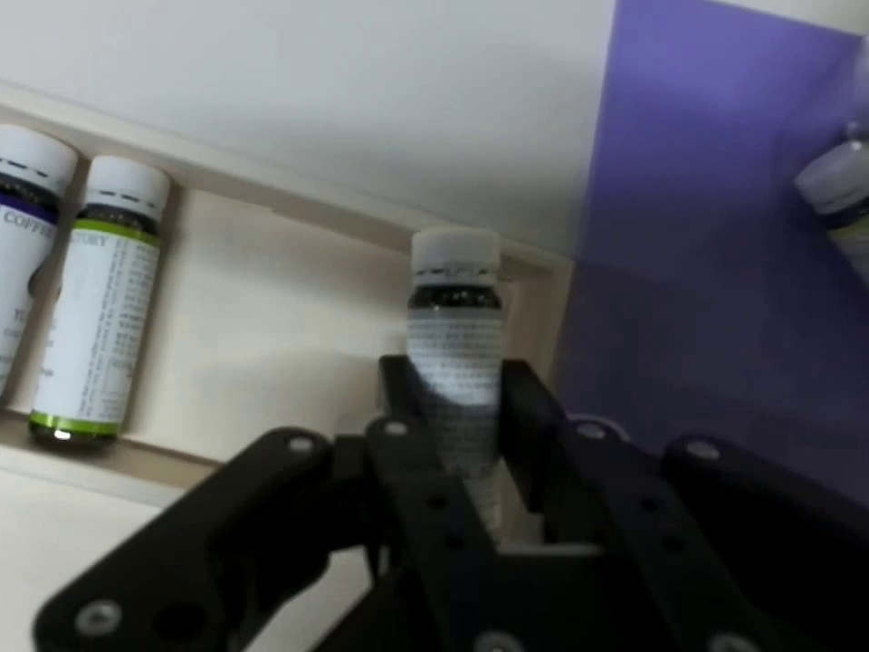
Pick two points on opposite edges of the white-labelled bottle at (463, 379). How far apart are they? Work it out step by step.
Real size ≈ 1.9 cm
Opposite edges: (419, 378), (500, 381)
Size in pixels = √((500 - 419)² + (381 - 378)²) = 81 px
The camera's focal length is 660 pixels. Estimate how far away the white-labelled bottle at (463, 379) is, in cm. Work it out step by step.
Depth = focal length · real size / size in pixels = 660 · 1.9 / 81 = 15.5 cm
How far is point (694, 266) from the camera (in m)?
0.22
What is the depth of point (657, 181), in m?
0.22
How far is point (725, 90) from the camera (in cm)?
22.5
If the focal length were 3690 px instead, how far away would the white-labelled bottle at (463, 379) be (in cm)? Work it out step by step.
Depth = focal length · real size / size in pixels = 3690 · 1.9 / 81 = 86.6 cm
